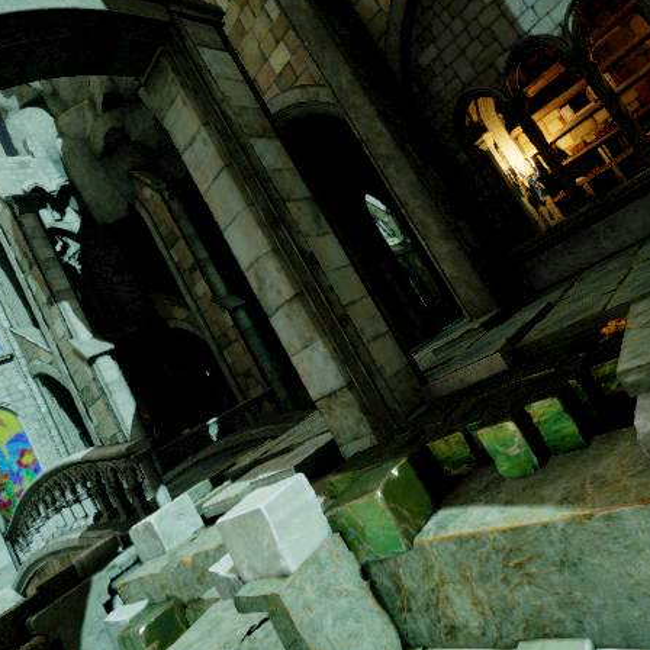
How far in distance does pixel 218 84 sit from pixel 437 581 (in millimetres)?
4460

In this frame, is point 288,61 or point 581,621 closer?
point 581,621

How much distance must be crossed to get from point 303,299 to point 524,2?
5276 mm

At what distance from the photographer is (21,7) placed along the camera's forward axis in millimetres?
3387

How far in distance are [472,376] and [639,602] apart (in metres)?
2.09

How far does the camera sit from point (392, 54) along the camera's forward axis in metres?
6.96

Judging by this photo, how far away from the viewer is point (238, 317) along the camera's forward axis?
20.4 m

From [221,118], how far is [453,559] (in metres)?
4.02

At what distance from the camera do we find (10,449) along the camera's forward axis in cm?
2579

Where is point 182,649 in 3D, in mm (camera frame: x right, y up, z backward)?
(-811, -1857, -3031)

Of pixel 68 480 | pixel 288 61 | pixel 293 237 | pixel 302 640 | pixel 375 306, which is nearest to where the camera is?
pixel 302 640

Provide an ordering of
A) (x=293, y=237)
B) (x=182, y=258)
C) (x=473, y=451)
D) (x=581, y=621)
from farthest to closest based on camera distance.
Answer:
(x=182, y=258)
(x=293, y=237)
(x=473, y=451)
(x=581, y=621)

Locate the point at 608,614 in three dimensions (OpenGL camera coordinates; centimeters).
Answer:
(123, -123, -207)

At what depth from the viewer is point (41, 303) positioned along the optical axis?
58.1ft

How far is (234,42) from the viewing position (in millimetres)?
9105

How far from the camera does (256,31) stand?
866 centimetres

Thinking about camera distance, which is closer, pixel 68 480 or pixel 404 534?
pixel 404 534

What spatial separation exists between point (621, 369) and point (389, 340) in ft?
7.79

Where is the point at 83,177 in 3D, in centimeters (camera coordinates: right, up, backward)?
(-1155, 724, -2268)

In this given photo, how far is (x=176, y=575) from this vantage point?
207 inches

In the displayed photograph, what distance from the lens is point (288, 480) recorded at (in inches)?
121

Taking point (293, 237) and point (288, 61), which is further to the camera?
point (288, 61)

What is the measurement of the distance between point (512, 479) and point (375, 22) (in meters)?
7.30
